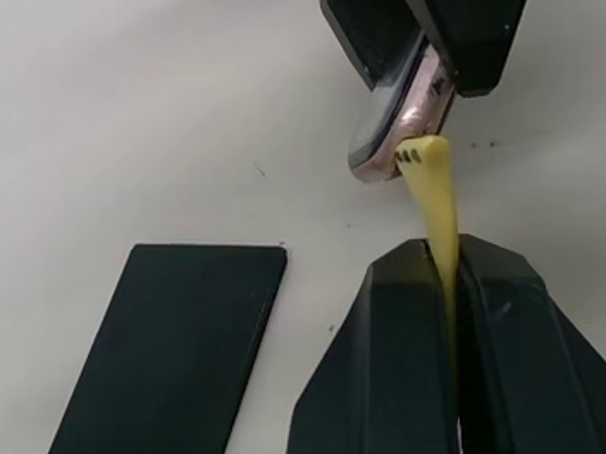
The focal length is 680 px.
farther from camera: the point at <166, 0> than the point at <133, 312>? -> Yes
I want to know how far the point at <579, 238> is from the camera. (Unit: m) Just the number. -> 0.139
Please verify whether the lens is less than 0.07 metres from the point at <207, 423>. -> No
